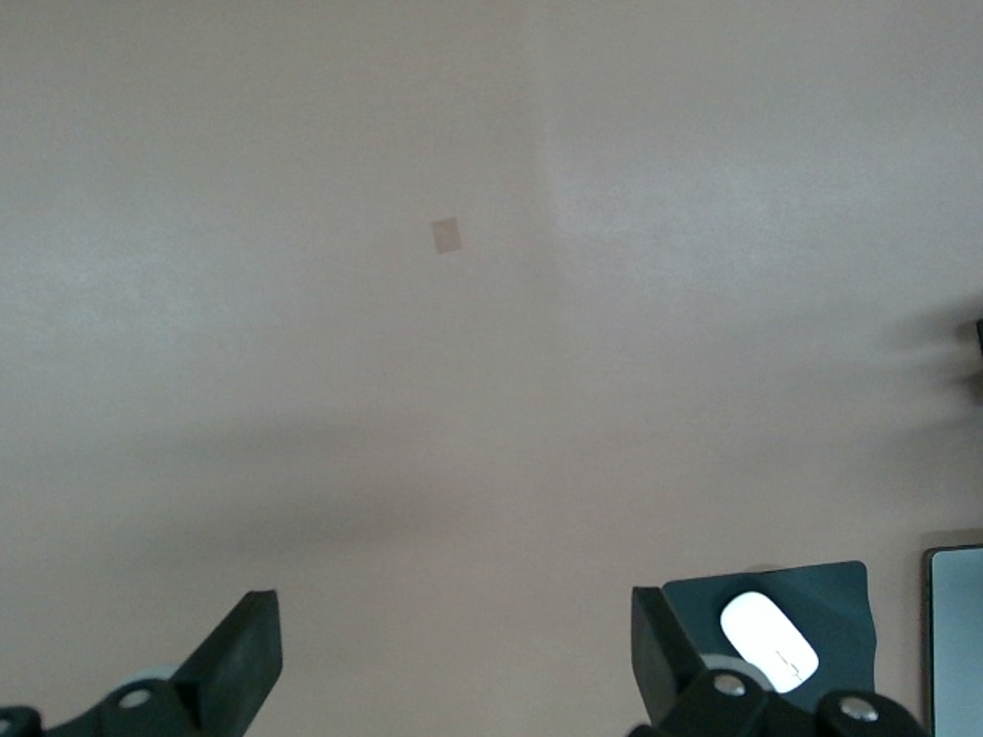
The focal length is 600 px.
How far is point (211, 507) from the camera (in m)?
0.570
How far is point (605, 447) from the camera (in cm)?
56.9
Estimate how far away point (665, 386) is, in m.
0.564
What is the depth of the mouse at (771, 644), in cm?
59.4
